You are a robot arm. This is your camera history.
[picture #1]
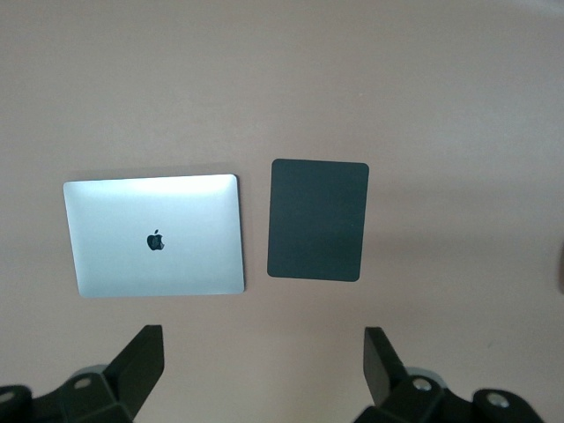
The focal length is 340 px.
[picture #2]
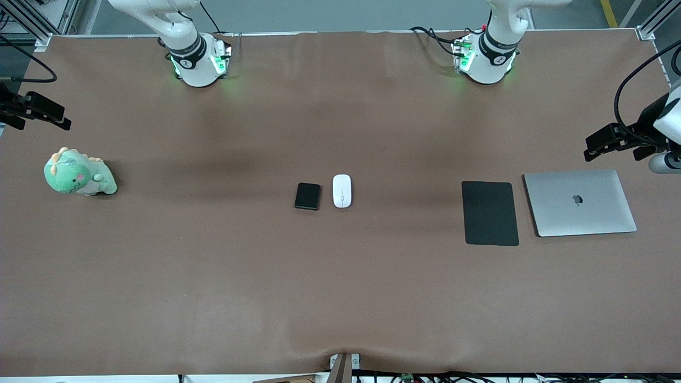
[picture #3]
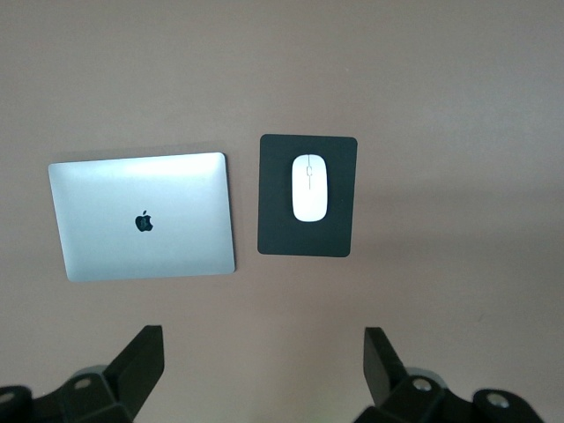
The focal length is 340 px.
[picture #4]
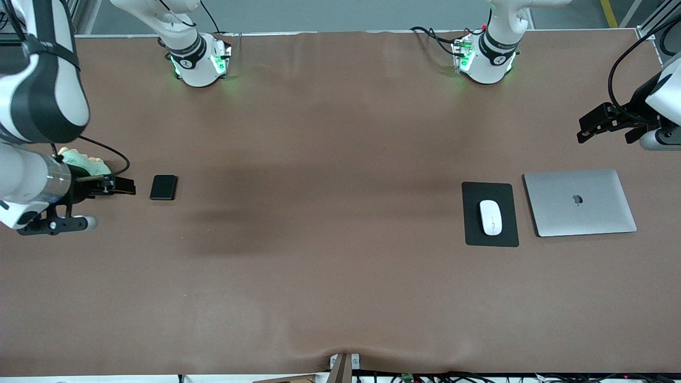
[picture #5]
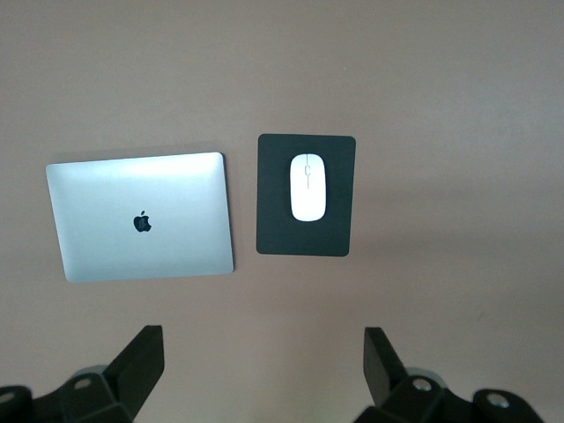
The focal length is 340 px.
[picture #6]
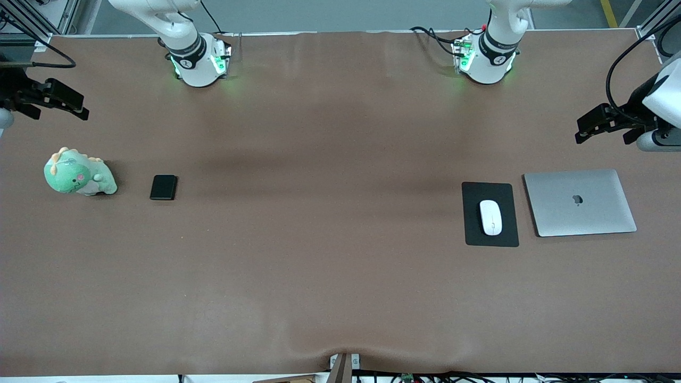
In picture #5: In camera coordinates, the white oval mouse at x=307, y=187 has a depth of 56 centimetres.
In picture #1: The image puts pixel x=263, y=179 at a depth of 58 centimetres.
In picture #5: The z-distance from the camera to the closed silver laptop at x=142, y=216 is 59 centimetres.
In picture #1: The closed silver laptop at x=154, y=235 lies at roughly 60 centimetres from the camera.
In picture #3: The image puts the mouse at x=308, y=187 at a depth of 56 centimetres.
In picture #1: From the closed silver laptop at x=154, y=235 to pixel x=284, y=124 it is 30 centimetres.
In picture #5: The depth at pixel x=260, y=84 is 56 centimetres.
